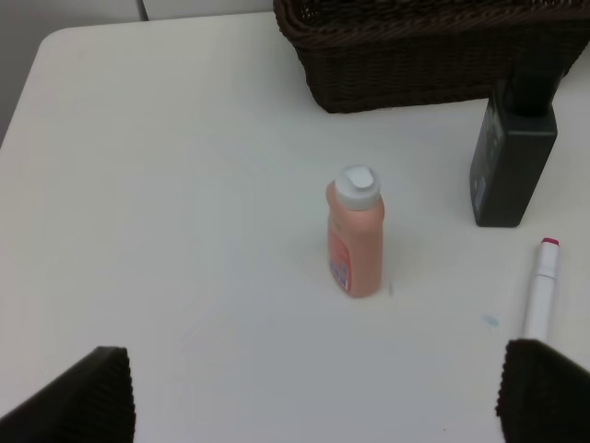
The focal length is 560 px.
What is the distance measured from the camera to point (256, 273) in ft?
1.33

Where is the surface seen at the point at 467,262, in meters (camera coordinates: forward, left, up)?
(0.401, -0.124, -0.031)

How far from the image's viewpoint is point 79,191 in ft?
1.52

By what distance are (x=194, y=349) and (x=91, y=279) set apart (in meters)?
0.10

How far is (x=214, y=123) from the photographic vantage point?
0.50 m

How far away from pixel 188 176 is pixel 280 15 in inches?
5.84

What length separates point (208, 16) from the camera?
0.60 m

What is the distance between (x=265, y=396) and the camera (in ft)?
1.16

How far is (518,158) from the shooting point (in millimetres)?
353

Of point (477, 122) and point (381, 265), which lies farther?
point (477, 122)

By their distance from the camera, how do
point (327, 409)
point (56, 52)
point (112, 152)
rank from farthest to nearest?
point (56, 52)
point (112, 152)
point (327, 409)

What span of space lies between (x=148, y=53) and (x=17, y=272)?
0.840 ft

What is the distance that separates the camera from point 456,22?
0.41 m

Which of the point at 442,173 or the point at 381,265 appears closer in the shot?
the point at 381,265

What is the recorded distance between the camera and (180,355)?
37.4 cm

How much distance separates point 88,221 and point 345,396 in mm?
240

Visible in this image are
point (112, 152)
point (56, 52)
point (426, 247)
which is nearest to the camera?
point (426, 247)

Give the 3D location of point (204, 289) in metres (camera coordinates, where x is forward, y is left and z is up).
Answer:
(0.401, 0.064, -0.050)

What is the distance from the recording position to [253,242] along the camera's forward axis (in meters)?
0.42

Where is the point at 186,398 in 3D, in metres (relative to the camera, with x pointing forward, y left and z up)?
(0.357, 0.068, -0.113)

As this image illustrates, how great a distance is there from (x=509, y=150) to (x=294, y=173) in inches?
6.82

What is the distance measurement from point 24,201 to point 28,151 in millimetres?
57
